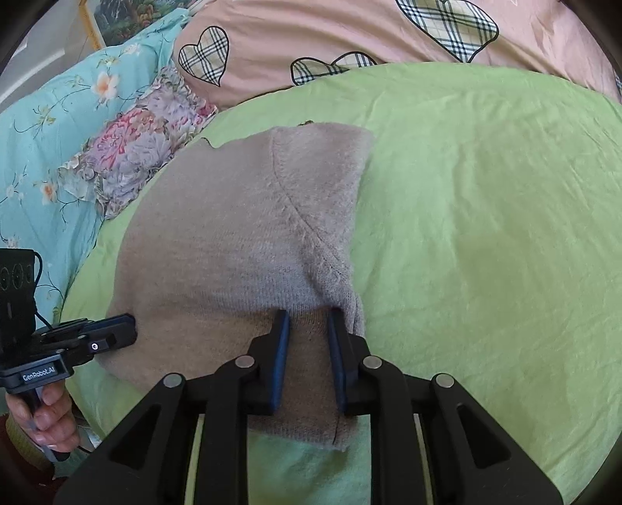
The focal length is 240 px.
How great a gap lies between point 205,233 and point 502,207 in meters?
0.224

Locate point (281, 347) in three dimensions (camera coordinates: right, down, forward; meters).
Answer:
(-0.011, 0.035, 0.091)

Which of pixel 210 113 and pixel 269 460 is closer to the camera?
pixel 269 460

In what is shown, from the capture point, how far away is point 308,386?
97 mm

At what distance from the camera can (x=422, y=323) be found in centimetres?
12.1

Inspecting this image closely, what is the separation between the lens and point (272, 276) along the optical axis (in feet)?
0.405

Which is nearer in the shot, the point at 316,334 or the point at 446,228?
the point at 316,334

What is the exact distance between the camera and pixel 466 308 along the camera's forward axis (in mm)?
115

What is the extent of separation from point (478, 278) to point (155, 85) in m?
0.809

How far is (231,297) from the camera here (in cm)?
12.6

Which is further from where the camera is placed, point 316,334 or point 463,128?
point 463,128

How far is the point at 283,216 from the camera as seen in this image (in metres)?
0.140

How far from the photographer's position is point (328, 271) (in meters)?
0.116

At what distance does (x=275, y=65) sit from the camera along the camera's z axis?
0.426 meters

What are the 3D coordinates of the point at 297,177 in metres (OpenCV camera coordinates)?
(-0.008, -0.056, 0.161)

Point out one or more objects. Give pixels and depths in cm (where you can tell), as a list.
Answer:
- green sheet (486,218): 14.6 cm
- turquoise flowered cover (51,128)
- floral pillow (144,136): 45.4 cm

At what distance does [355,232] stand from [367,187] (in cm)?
5.7

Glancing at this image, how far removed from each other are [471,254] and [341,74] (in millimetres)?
469
